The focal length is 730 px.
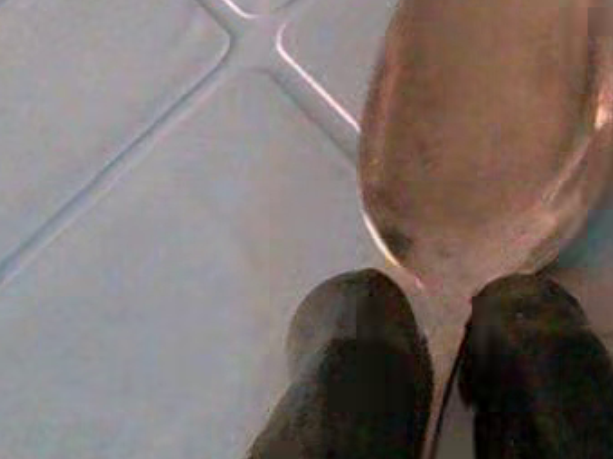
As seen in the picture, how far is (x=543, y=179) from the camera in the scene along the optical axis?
0.103 m

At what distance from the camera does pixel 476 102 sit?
0.361ft

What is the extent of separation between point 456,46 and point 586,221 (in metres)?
0.034

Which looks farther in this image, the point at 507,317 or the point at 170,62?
the point at 170,62

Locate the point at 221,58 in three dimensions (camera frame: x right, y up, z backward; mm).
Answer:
(-17, 34, -151)

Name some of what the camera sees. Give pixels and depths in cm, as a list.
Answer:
- metal spoon (496,85): 11.0 cm

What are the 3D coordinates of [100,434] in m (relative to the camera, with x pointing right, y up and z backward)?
(-0.031, -0.031, -0.114)

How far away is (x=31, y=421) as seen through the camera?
0.119 m

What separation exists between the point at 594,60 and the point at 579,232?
27mm

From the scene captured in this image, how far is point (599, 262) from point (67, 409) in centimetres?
8.4

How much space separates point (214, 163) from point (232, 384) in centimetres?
4.2

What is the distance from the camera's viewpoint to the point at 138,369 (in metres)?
0.125

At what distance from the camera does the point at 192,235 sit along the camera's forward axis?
0.132 metres

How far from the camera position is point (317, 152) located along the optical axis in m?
0.128

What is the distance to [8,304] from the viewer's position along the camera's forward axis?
0.471ft

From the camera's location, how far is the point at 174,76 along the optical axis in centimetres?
15.5

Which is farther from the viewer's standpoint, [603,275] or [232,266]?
[232,266]

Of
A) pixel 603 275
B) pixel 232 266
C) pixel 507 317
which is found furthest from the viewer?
pixel 232 266
